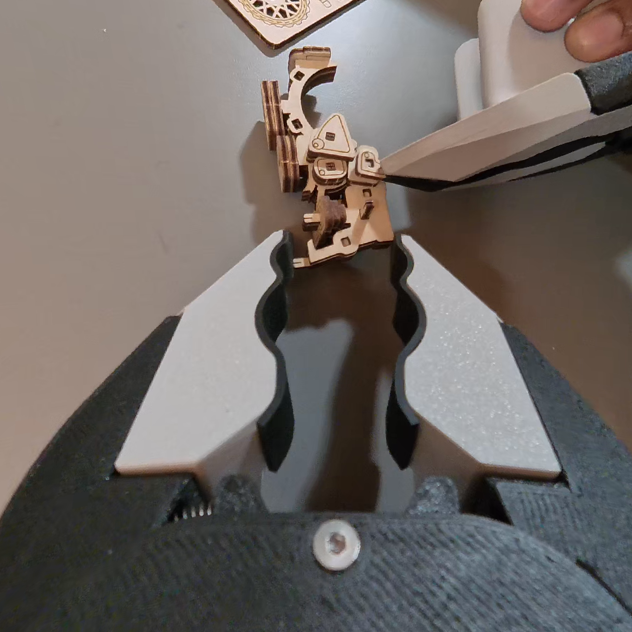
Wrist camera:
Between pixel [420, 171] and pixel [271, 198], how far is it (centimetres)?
5.9 centimetres
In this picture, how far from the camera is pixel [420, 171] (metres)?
0.131 metres
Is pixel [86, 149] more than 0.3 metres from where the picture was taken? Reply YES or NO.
NO
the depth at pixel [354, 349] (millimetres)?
154 millimetres
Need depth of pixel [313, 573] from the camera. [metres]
0.051 metres
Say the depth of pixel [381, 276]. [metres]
0.162 metres
